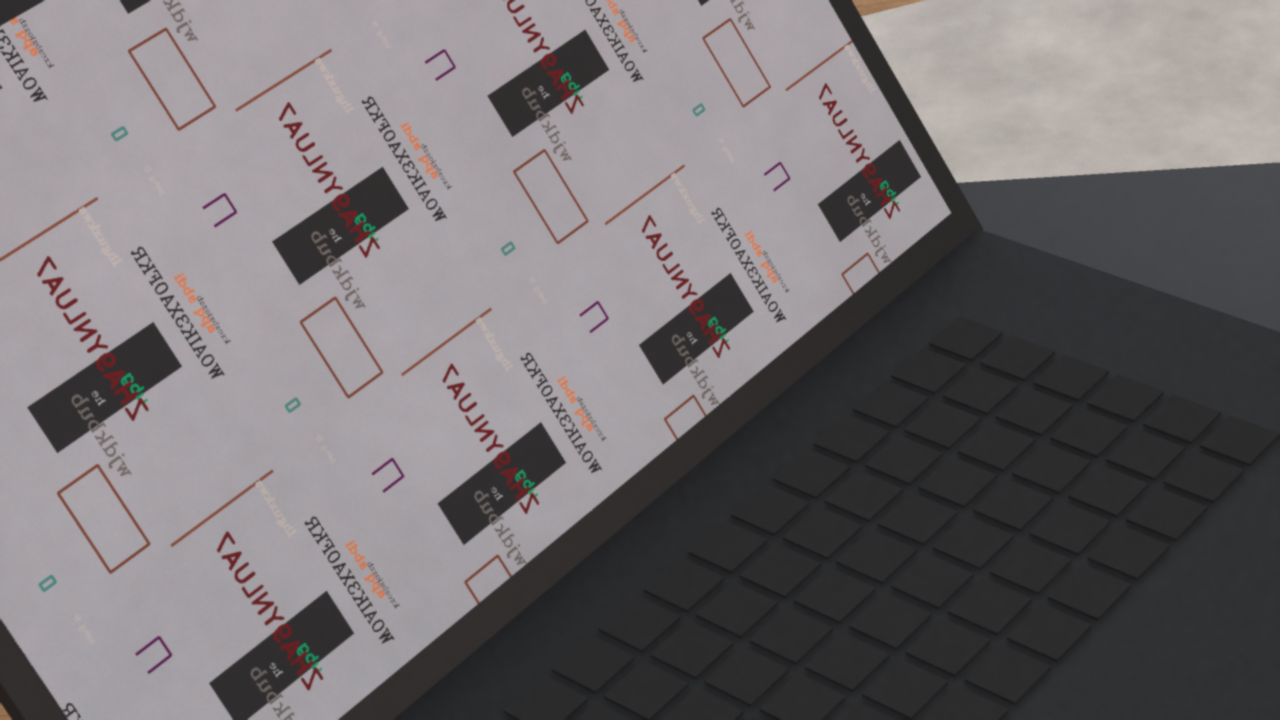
Prompt: distance from camera to point (x=517, y=395), in mm?
Response: Approx. 766 mm

Prompt: depth from camera for point (x=1018, y=649)
Measure in mm.
Response: Approx. 717 mm

Prompt: Depth-wise, point (x=28, y=17) or point (x=1052, y=282): which comes first?
Response: Point (x=28, y=17)

